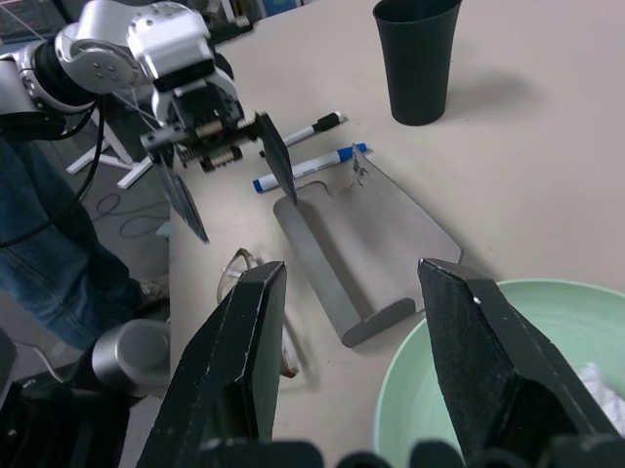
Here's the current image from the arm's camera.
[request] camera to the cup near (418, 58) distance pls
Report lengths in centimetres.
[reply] About 35.0 cm
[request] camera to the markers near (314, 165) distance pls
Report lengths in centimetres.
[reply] About 39.3 cm
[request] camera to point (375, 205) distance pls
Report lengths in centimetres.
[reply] About 34.3 cm
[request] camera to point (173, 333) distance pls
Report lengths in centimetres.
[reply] About 30.9 cm
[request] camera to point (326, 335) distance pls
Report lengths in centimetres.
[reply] About 27.9 cm
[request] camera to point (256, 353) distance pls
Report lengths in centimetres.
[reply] About 6.6 cm
